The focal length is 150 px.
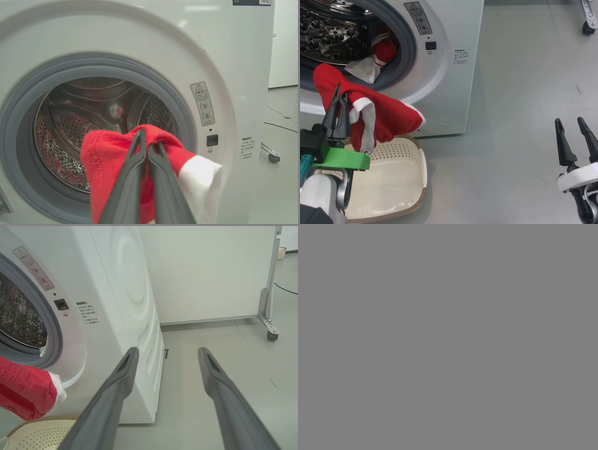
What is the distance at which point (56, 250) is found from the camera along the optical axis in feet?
0.820

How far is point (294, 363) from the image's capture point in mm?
586

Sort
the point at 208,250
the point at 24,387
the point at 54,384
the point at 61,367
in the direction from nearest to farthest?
the point at 24,387 < the point at 54,384 < the point at 61,367 < the point at 208,250

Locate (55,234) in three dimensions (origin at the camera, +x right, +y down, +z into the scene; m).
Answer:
(-0.136, -0.150, 0.239)

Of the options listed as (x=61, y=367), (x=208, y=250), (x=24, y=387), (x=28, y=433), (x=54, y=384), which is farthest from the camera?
(x=208, y=250)

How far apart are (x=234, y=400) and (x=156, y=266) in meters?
0.840

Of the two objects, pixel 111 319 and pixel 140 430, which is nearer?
pixel 111 319

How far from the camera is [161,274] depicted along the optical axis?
0.824 meters

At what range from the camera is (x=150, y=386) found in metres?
0.501

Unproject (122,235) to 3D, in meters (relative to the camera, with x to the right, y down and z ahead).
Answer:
(-0.068, -0.257, 0.406)

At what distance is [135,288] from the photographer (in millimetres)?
474

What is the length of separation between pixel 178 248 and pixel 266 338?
0.645 m

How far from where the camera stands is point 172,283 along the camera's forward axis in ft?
2.750

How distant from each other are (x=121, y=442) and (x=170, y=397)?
238 mm

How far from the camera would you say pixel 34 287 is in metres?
0.306

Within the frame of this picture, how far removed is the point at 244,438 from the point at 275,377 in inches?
27.88

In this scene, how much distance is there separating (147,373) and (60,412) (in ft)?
1.081

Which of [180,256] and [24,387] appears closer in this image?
[24,387]

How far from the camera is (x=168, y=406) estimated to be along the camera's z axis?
1.881 feet

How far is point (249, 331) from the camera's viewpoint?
85.1cm

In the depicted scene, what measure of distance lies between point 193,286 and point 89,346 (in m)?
0.678

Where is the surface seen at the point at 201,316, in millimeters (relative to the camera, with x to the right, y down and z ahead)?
(310, -131, 909)

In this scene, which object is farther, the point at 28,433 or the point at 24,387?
the point at 28,433
